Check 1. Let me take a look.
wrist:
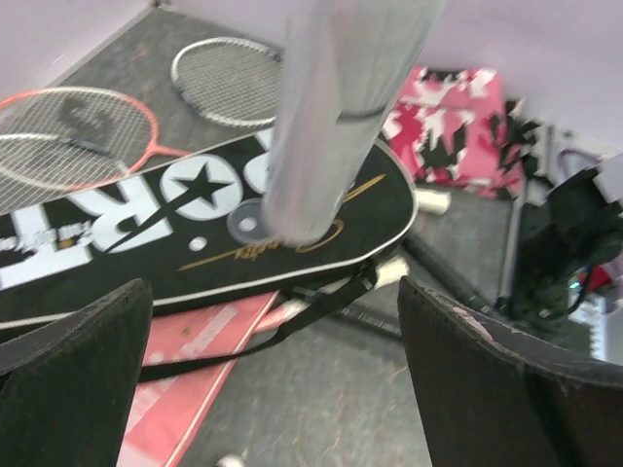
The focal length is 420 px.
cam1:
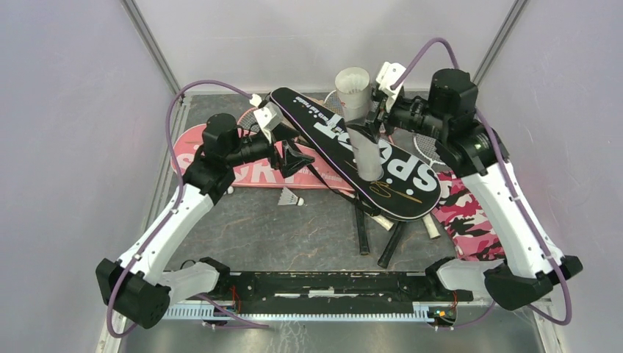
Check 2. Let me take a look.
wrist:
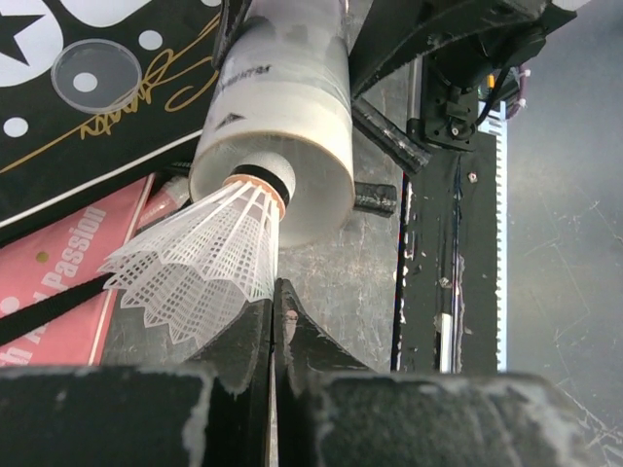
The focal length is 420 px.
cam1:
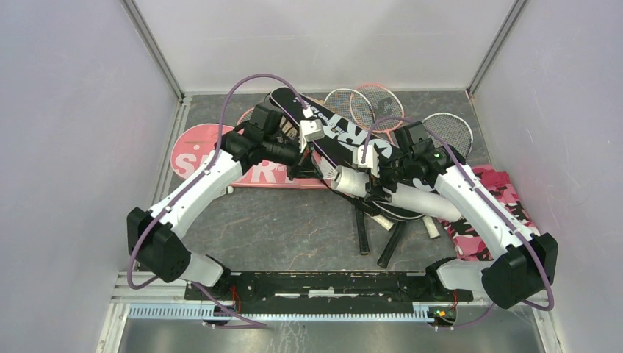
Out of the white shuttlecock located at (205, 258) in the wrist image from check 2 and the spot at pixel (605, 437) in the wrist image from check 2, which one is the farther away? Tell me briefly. That would be the spot at pixel (605, 437) in the wrist image from check 2.
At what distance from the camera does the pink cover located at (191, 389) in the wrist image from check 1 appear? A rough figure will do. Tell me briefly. It's 377 millimeters away.
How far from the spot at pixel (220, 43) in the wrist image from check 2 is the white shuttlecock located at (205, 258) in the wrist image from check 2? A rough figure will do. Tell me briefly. Just about 120 millimeters.
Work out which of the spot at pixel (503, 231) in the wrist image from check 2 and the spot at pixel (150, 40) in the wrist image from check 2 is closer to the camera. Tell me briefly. Going with the spot at pixel (150, 40) in the wrist image from check 2.
